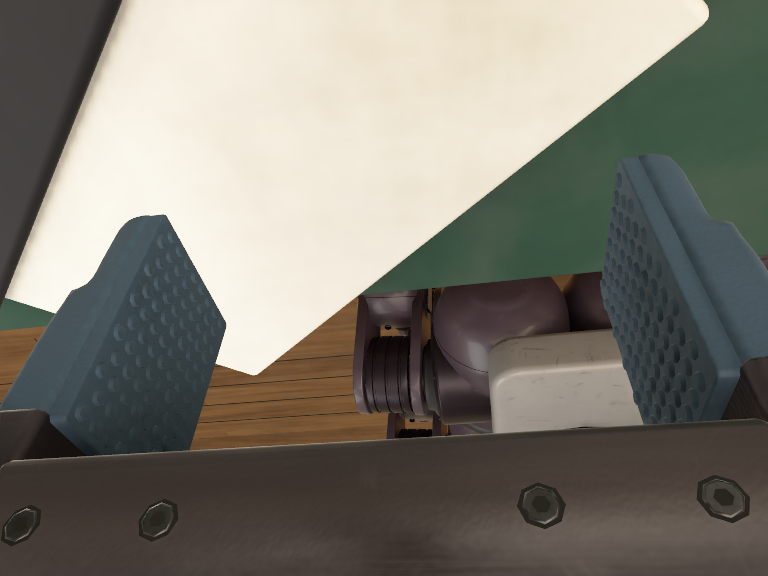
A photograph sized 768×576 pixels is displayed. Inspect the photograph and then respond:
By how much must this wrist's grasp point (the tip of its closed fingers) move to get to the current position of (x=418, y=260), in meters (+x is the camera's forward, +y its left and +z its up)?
(0.115, -0.013, 0.004)

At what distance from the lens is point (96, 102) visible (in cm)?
17.0

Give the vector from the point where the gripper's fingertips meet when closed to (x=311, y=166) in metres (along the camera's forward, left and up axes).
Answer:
(0.059, 0.026, 0.033)

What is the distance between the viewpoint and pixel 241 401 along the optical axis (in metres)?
1.672

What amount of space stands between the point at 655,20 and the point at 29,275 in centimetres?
24.7

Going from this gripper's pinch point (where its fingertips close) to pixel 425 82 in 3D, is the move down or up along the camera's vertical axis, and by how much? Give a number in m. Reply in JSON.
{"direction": "up", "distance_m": 0.051}

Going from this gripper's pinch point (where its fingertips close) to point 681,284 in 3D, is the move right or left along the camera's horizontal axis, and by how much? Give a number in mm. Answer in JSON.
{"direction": "right", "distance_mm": 43}

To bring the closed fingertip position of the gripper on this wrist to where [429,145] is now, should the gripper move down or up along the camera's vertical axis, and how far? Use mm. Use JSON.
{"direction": "up", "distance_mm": 38}

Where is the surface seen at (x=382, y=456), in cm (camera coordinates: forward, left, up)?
(6.7, 0.0, -2.0)

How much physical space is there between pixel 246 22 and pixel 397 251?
10.3cm

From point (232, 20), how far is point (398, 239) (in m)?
0.099

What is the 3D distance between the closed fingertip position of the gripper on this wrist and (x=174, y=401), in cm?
5.8

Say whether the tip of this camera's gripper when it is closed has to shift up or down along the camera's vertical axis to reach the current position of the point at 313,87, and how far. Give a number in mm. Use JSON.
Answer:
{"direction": "up", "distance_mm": 50}

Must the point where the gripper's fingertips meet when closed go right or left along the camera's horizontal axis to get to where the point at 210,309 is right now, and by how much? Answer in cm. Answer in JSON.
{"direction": "left", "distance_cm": 4.5}

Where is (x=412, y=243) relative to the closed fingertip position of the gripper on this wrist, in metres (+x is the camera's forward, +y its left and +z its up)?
(0.091, -0.009, 0.009)

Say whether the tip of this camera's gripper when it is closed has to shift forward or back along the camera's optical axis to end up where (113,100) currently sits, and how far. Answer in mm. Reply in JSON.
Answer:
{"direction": "forward", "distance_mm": 38}

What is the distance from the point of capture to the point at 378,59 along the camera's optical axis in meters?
0.158

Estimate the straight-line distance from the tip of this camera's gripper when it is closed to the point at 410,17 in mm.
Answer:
65

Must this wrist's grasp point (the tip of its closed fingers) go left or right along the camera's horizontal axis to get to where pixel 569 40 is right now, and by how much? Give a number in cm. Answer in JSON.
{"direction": "right", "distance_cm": 4.8}

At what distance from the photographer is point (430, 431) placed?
85.6 centimetres
